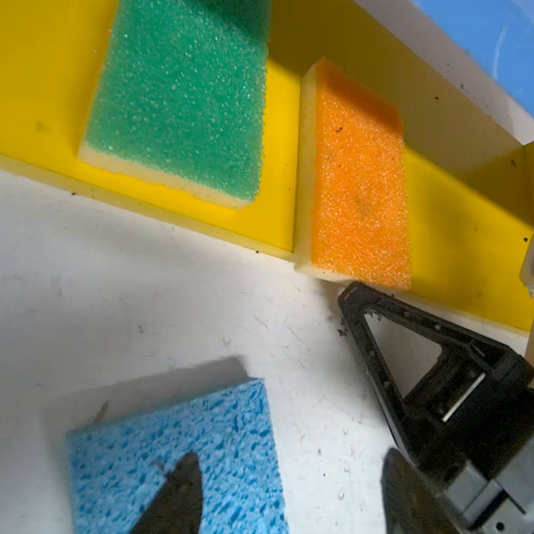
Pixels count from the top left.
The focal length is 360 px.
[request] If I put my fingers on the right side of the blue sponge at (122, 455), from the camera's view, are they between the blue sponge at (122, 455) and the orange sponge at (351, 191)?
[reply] yes
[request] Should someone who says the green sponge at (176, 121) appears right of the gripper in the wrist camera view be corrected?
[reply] yes
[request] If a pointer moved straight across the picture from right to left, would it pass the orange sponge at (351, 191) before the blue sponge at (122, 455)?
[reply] yes
